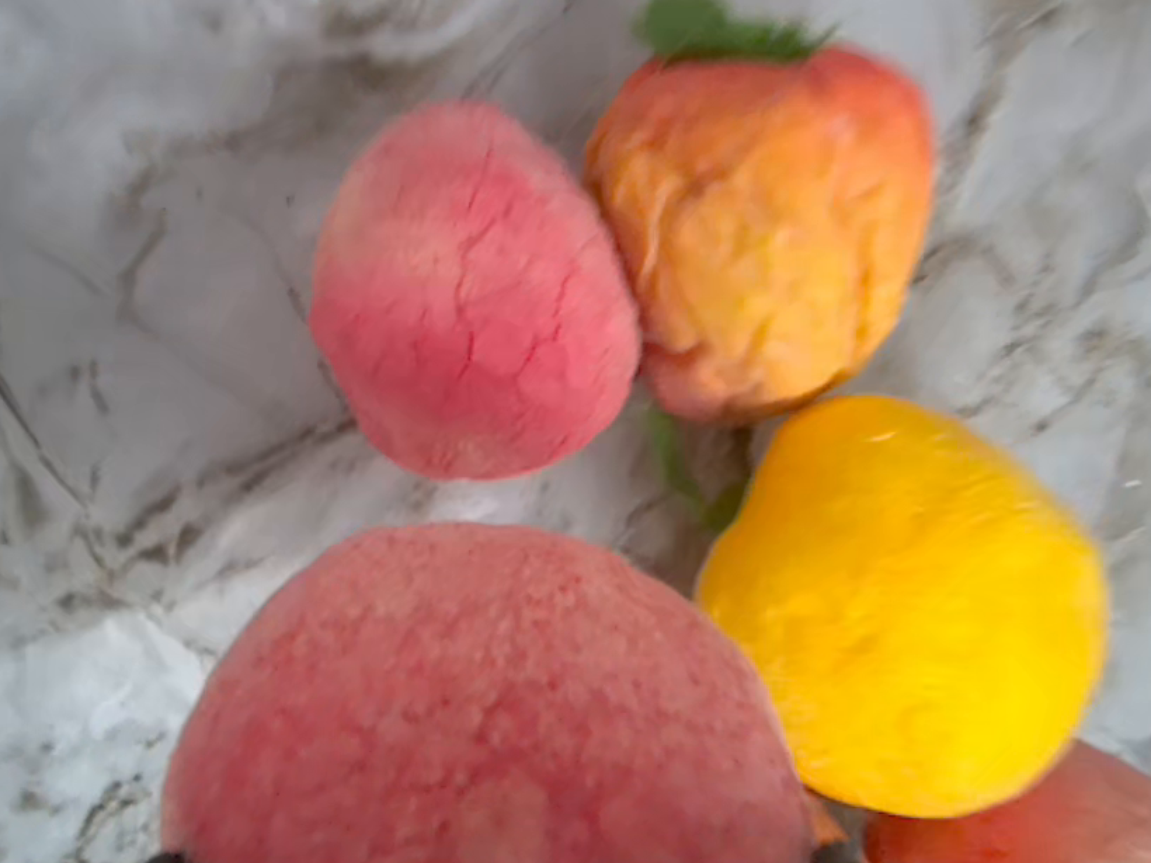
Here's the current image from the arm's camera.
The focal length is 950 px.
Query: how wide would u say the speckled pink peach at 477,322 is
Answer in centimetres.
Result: 5.0 centimetres wide.
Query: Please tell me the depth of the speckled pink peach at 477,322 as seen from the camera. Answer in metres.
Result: The speckled pink peach at 477,322 sits about 0.147 metres away.
